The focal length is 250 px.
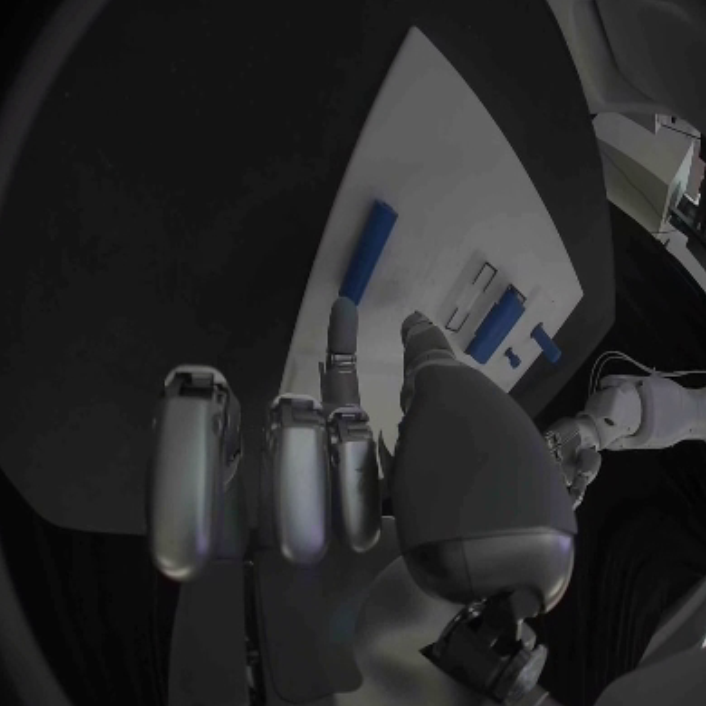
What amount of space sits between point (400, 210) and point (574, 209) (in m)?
0.213

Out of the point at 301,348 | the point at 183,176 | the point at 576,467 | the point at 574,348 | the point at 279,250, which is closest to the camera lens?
the point at 183,176

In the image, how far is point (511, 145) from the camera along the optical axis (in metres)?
0.125

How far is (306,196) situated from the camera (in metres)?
0.120

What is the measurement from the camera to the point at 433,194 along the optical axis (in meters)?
0.135

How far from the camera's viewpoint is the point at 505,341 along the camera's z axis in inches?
10.04

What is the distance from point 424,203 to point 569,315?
35.4 cm

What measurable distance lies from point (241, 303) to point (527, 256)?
244mm

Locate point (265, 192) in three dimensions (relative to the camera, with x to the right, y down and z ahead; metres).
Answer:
(-0.046, -0.066, 0.112)

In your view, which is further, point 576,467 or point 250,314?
point 576,467

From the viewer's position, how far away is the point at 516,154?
0.425 feet

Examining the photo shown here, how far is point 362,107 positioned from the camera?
10.0 centimetres

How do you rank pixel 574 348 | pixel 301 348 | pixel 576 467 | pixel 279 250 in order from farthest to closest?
pixel 574 348
pixel 576 467
pixel 301 348
pixel 279 250

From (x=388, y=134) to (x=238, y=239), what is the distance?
0.297ft

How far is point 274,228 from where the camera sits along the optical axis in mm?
125

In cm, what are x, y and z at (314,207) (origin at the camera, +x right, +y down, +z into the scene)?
(-2.2, -6.3, 12.4)

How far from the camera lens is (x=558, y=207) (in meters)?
0.166

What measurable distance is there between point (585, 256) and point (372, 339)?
31.6 cm

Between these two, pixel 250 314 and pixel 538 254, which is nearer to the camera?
pixel 250 314

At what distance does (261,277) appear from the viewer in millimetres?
139

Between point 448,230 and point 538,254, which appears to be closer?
point 448,230

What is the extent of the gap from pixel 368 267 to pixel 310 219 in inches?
1.52

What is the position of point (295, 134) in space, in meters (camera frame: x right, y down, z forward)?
(-0.029, -0.084, 0.100)
